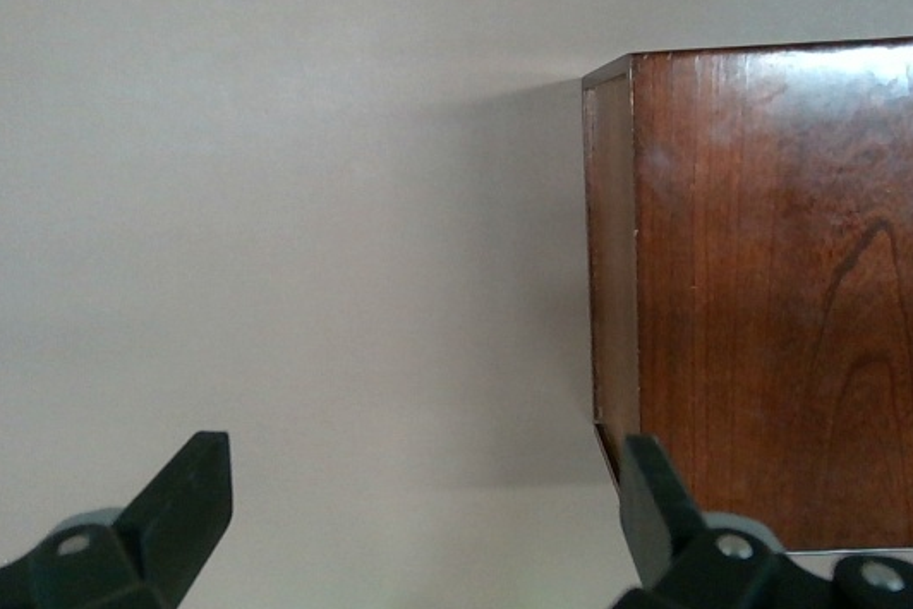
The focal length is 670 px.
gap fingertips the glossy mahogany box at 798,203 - 34.5 centimeters.
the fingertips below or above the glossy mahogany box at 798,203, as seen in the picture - Below.
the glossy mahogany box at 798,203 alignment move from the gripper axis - 22.0 centimeters right, then 4.9 centimeters up.
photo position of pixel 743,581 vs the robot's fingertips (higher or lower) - Lower.
